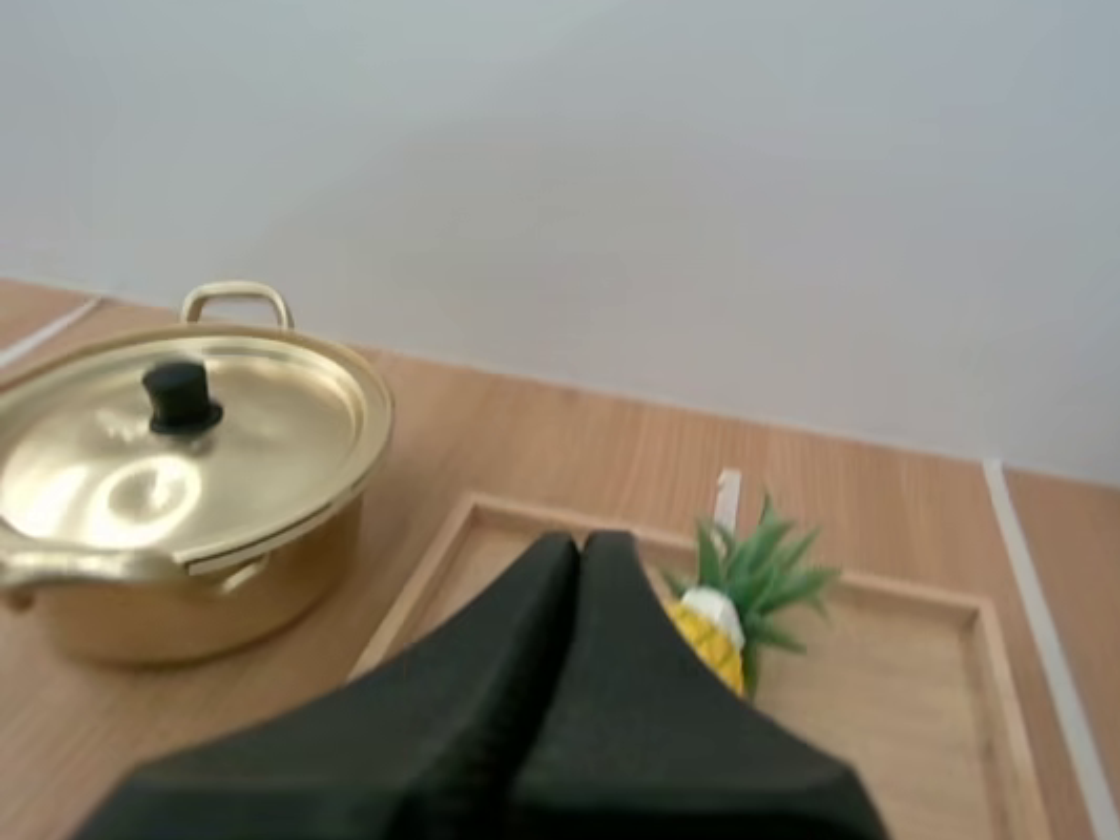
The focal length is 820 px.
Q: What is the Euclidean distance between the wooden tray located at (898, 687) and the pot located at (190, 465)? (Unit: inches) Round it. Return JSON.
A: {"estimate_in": 12}
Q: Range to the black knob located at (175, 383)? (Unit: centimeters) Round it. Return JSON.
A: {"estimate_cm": 32}
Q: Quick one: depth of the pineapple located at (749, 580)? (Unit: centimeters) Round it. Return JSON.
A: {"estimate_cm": 32}
